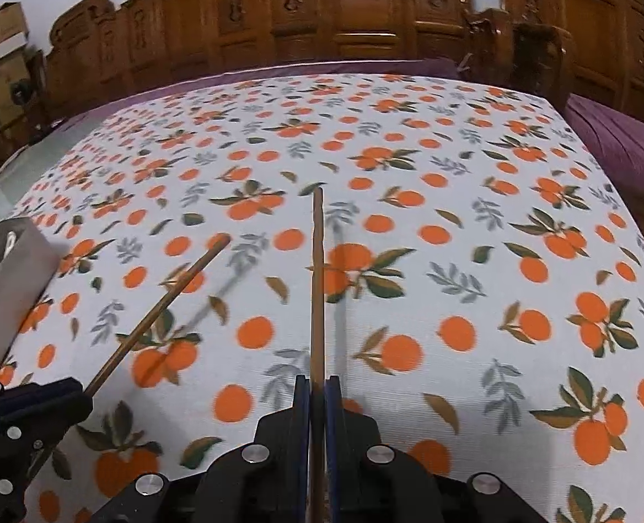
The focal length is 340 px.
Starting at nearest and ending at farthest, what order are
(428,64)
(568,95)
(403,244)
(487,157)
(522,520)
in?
(522,520) < (403,244) < (487,157) < (568,95) < (428,64)

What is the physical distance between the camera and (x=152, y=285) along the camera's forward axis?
218 mm

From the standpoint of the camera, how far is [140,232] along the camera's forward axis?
0.264 metres

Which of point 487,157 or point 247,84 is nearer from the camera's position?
point 487,157

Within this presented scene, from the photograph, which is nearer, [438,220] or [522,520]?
[522,520]

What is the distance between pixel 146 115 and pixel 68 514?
0.618 m

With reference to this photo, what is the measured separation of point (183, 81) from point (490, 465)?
1.464 meters

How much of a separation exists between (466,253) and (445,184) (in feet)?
0.263

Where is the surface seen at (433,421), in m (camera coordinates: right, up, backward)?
(0.052, -0.072, -0.137)

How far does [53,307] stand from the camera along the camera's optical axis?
0.218 metres

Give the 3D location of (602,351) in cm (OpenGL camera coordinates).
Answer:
(16.7, -4.6, -14.5)

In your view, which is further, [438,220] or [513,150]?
[513,150]

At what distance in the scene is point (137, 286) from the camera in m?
0.219

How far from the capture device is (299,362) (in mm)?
167

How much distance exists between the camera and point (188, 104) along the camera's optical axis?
0.512 metres

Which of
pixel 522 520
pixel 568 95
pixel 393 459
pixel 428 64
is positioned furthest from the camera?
pixel 428 64

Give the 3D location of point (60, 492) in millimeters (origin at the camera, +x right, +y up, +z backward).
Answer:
(-152, -126, -116)

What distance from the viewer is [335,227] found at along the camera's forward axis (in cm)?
23.5

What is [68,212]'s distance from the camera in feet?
1.056

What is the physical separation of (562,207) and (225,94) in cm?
51.4

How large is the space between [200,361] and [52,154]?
0.776 meters

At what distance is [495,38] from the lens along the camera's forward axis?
449mm

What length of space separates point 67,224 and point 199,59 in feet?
3.757
